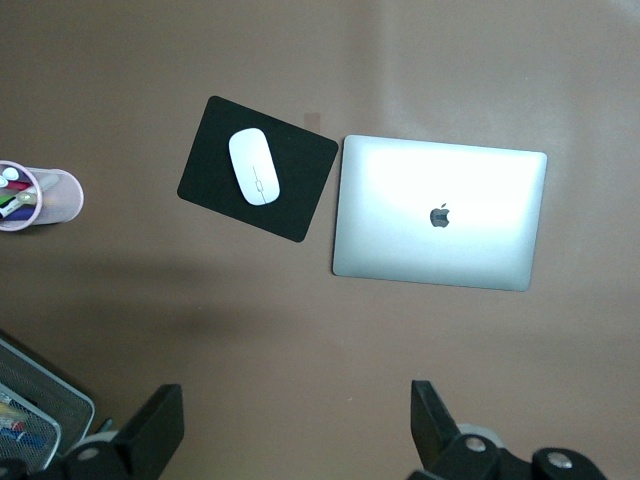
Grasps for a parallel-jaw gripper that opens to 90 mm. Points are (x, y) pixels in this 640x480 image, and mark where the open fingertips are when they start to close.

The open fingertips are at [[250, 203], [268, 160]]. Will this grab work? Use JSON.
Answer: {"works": false, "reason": "finger_hits_object"}

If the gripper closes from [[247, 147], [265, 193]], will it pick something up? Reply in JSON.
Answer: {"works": false, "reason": "too_narrow"}

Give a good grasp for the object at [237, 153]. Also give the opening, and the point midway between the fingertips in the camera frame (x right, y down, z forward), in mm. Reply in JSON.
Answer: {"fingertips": [[231, 174], [279, 160]], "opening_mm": 76, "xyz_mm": [-101, -115, 579]}

